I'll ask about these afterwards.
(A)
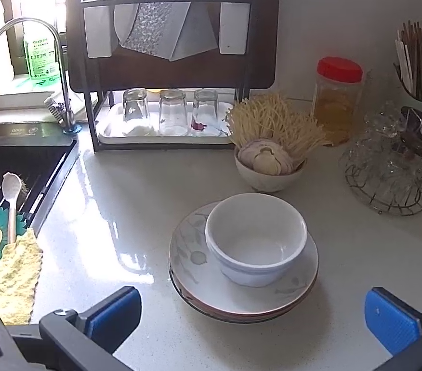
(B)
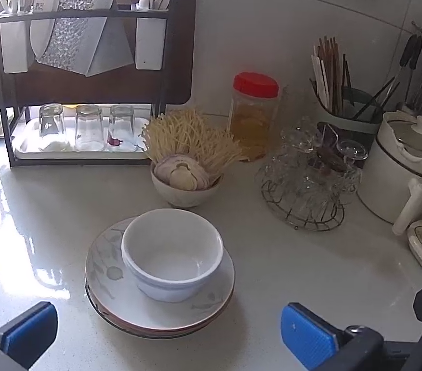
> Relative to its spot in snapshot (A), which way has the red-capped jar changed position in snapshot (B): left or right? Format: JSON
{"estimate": "left"}
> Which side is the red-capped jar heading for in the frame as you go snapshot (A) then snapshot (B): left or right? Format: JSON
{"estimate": "left"}
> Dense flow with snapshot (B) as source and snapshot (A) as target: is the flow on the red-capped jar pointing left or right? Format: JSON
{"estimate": "right"}
